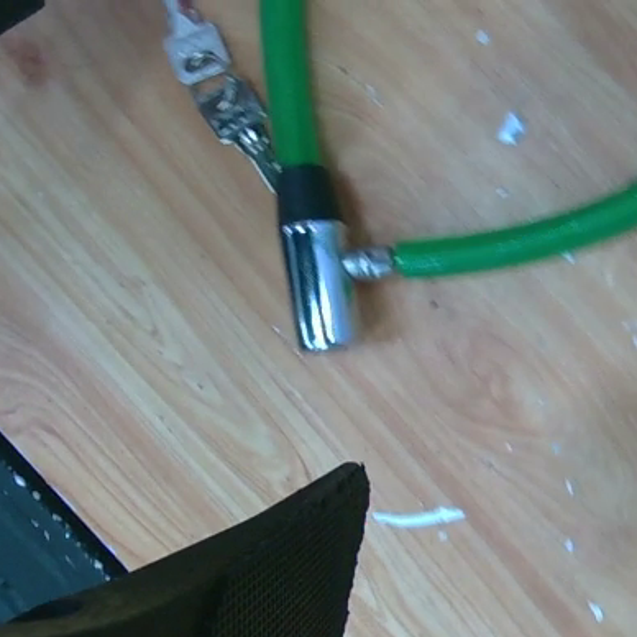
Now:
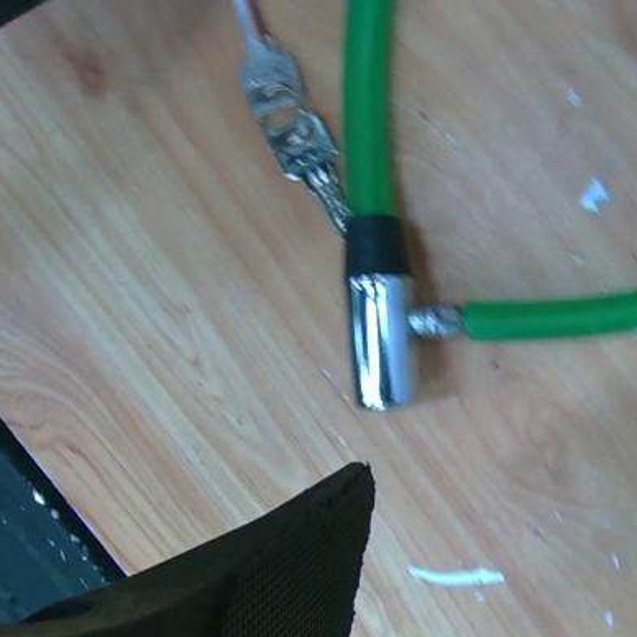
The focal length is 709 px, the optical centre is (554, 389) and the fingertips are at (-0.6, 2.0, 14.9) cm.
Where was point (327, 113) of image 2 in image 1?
[253, 76]
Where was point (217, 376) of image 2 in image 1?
[175, 344]
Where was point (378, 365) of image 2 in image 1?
[317, 308]
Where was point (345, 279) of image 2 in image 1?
[279, 230]
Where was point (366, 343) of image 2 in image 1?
[304, 289]
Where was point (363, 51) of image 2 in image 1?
[279, 12]
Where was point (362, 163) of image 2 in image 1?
[286, 117]
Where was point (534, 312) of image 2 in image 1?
[463, 246]
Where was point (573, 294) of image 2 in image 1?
[499, 225]
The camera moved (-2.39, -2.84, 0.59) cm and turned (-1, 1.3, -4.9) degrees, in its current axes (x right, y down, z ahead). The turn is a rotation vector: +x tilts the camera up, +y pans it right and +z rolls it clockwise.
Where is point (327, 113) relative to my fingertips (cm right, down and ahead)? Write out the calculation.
In image 1: (253, 76)
Lens distortion: small
Without the rotation = (253, 76) rotated by (1, -1.3, 4.9) degrees = (260, 32)
Parallax in y = 32 - 113 = -81 px
Pixels from centre = 32 - 389 = -357 px
Depth = (focal length * move down - pixels from centre * move ahead) / parallax = (709 * (-2.84) - (-357) * 0.59) / (-81) = (-2013.56 - (-210.63)) / (-81) = -1802.93 / (-81) = 22.3 cm
Right of the camera = (x - centre x) * depth / focal length = (327 - 554) * 22.3 / 709 = -7.1 cm
Down from the camera = (y - centre y) * depth / focal length = (113 - 389) * 22.3 / 709 = -8.7 cm
Offset = (right, down, depth) - fingertips = (-7.1, -8.7, 22.3) - (-0.6, 2.0, 14.9) = (-6.5, -10.7, 7.4) cm
Between the fingers? no
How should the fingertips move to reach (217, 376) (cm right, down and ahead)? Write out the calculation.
In image 1: (175, 344)
Lens distortion: small
Without the rotation = (175, 344) rotated by (1, -1.3, 4.9) degrees = (159, 298)
Parallax in y = 298 - 376 = -78 px
Pixels from centre = 298 - 389 = -91 px
Depth = (focal length * move down - pixels from centre * move ahead) / parallax = (709 * (-2.84) - (-91) * 0.59) / (-78) = (-2013.56 - (-53.69)) / (-78) = -1959.87 / (-78) = 25.1 cm
Right of the camera = (x - centre x) * depth / focal length = (217 - 554) * 25.1 / 709 = -11.9 cm
Down from the camera = (y - centre y) * depth / focal length = (376 - 389) * 25.1 / 709 = -0.5 cm
Offset = (right, down, depth) - fingertips = (-11.9, -0.5, 25.1) - (-0.6, 2.0, 14.9) = (-11.3, -2.5, 10.2) cm
Between the fingers? no
